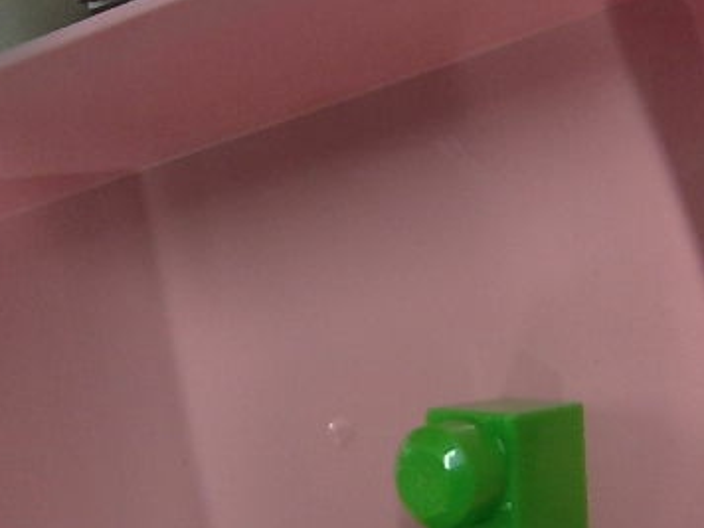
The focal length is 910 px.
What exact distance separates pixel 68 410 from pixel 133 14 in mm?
168

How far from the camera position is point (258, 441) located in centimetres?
32.4

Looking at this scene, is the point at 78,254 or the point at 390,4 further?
the point at 78,254

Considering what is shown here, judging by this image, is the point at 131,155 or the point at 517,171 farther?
the point at 131,155

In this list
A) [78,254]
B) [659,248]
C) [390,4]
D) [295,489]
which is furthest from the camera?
[78,254]

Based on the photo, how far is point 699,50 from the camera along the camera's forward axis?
0.940 ft

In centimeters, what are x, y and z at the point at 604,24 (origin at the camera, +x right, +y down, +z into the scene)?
(8.5, -8.0, 29.7)

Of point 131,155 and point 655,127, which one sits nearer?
point 655,127

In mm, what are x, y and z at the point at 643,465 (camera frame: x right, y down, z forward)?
(91, 63, 286)

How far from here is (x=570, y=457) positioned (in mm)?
282

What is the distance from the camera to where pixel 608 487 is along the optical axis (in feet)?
0.95

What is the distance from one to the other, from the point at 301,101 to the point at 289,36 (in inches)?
2.04

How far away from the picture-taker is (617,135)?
0.29 metres

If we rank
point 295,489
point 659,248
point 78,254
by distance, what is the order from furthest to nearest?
point 78,254 → point 295,489 → point 659,248

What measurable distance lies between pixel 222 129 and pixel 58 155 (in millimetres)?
55

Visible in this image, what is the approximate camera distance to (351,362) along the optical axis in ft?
1.03

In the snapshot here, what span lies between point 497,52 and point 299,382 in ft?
0.43

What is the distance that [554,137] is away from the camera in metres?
0.30

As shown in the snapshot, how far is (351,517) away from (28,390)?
131 millimetres

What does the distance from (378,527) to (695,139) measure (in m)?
0.16

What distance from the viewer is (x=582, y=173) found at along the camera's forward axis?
11.66 inches

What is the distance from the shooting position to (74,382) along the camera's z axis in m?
0.35

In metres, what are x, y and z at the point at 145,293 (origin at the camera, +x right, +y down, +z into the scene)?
(-0.075, 0.010, 0.341)
